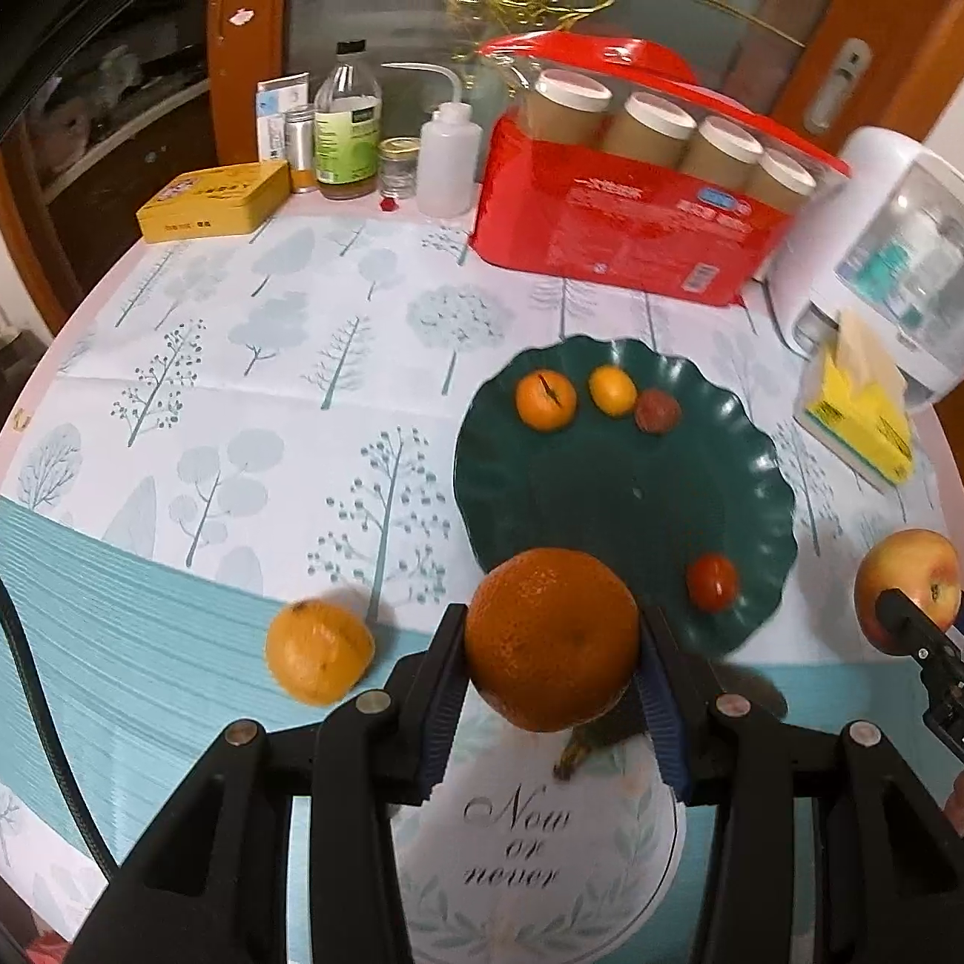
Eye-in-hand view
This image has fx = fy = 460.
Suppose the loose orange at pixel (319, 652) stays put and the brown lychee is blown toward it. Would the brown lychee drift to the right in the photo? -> No.
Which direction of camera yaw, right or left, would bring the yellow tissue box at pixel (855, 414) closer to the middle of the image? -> Right.
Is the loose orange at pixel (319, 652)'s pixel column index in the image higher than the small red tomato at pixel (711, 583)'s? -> No.
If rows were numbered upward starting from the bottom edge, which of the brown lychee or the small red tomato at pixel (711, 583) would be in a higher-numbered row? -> The brown lychee.
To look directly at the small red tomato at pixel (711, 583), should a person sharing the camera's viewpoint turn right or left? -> Right.
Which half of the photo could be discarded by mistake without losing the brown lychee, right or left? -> Left.
